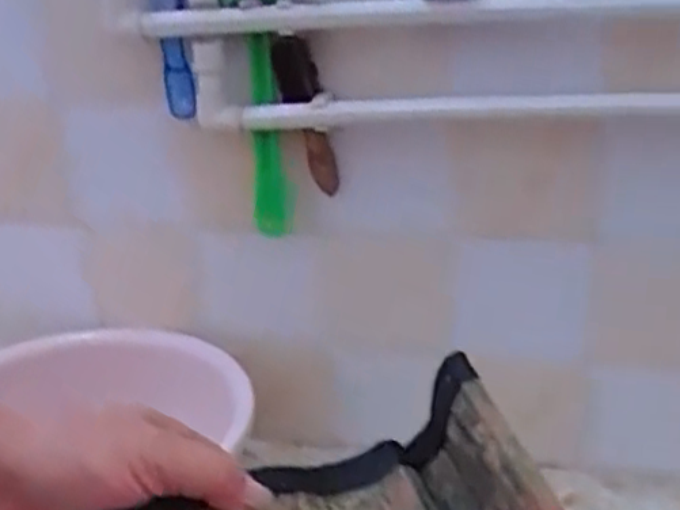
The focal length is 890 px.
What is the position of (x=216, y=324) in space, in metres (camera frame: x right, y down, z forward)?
(-0.130, 0.074, 0.932)

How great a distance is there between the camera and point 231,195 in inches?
34.33

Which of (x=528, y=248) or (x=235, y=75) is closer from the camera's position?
(x=235, y=75)

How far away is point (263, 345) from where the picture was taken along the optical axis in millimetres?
930

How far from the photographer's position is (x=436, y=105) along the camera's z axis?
79.9 cm

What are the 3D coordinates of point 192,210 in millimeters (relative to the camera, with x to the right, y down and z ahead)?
(-149, -44, 888)

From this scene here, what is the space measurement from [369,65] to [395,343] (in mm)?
326

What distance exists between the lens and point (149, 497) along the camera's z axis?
0.360 meters

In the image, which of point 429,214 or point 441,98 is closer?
point 441,98

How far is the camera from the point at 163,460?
365 millimetres

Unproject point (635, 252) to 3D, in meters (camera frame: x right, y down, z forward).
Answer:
(0.297, -0.002, 0.903)

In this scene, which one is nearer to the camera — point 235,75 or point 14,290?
point 235,75

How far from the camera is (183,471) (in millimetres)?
367

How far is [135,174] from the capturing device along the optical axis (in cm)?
89.1

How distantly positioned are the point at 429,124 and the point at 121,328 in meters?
0.411

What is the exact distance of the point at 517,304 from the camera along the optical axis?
97.8 centimetres

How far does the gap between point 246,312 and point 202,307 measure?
4.6 centimetres

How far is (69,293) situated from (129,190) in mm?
150

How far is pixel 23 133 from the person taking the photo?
2.989 feet

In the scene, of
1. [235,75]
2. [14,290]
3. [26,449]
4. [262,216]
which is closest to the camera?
[26,449]

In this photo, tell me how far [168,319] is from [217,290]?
0.069m

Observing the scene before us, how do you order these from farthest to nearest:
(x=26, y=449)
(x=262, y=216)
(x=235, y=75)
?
(x=262, y=216), (x=235, y=75), (x=26, y=449)

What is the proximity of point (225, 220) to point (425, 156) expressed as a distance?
210 mm
